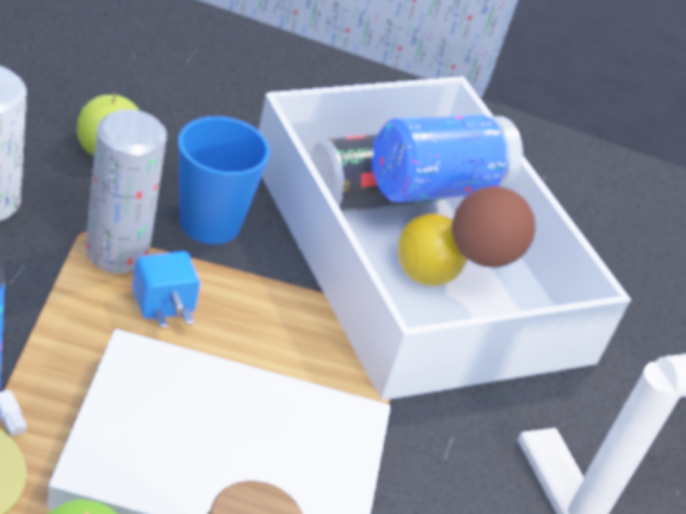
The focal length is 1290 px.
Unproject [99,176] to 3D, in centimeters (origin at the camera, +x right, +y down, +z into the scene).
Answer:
(-18.8, -6.3, 98.8)

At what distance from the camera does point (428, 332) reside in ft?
3.191

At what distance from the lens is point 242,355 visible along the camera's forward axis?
101.4 centimetres

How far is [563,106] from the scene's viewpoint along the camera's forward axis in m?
2.598

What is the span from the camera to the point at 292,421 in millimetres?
939

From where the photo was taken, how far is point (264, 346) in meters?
1.027

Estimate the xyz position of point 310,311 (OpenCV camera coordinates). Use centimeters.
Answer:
(-2.7, 4.5, 106.7)

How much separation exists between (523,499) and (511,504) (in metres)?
0.012

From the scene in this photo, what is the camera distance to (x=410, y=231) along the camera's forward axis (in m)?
1.088

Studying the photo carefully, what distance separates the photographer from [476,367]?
103.1 centimetres

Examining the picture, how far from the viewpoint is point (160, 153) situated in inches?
38.72

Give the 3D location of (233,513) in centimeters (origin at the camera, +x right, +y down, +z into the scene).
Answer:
(-6.4, 15.2, 75.4)

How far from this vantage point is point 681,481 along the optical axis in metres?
1.020
